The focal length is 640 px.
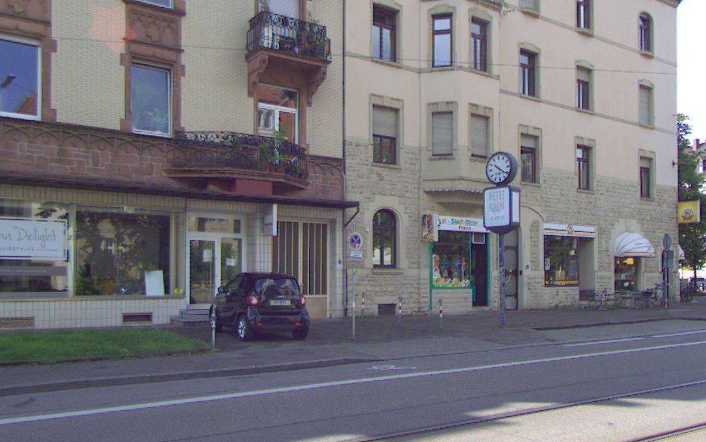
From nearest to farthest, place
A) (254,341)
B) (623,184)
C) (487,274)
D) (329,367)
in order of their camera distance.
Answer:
(329,367) < (254,341) < (487,274) < (623,184)

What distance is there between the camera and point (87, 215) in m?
21.8

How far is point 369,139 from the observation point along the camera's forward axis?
22221mm

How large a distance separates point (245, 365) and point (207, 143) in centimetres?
896

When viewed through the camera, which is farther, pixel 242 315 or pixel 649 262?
pixel 649 262

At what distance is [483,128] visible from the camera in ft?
79.2

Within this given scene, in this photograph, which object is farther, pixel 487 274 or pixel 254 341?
pixel 487 274

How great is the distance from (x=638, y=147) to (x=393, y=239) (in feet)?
53.6

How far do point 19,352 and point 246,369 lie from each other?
149 inches

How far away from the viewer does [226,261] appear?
69.8 ft

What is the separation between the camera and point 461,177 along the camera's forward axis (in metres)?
23.2

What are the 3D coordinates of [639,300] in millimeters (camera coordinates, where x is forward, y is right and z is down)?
(30972, 13727, 3669)

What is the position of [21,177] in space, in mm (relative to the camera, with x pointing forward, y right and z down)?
(15184, -7980, -1004)

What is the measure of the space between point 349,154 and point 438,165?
356cm

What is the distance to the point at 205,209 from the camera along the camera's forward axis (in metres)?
19.1

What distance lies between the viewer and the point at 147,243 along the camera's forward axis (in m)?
22.9

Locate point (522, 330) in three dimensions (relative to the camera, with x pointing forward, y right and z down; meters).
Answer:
(18.12, 4.79, 2.97)

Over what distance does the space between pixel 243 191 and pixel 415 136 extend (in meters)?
7.79

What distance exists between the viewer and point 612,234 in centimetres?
3043

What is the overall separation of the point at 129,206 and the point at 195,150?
2.37 meters

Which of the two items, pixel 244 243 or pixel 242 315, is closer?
pixel 242 315

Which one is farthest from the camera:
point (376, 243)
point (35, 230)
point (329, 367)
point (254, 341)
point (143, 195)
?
point (376, 243)

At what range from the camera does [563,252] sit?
30243mm
